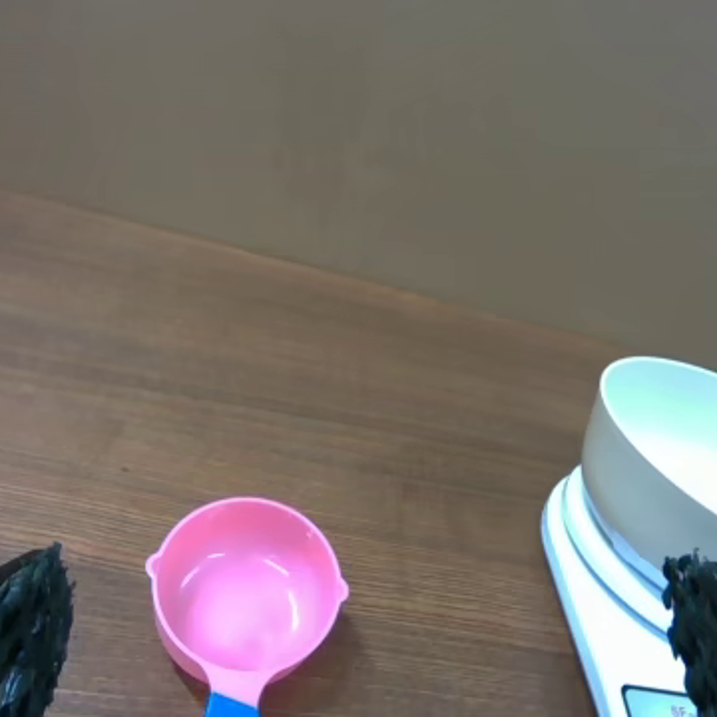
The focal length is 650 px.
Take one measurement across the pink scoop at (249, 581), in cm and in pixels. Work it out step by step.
Actual size: about 7.3 cm
Edges: (177, 662), (305, 520)
Apparent size = sqrt((305 - 177)^2 + (662 - 520)^2) = 191 px
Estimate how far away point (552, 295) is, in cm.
64.2
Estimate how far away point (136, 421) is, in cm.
36.3
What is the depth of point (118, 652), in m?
0.249
